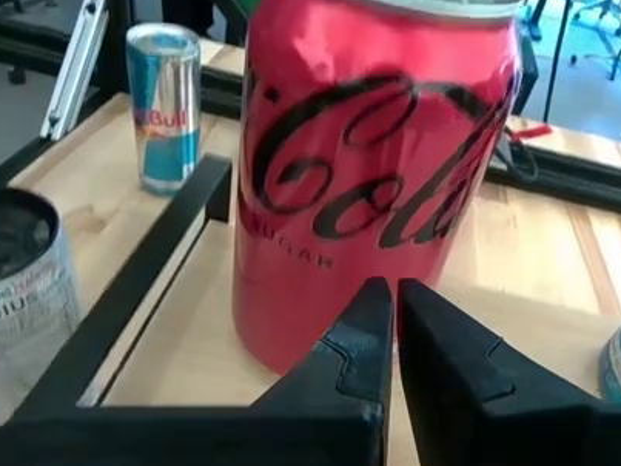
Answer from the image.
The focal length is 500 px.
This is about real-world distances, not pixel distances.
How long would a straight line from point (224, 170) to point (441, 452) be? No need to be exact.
around 0.15 m
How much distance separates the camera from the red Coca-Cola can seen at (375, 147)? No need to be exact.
around 0.10 m
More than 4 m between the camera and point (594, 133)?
no
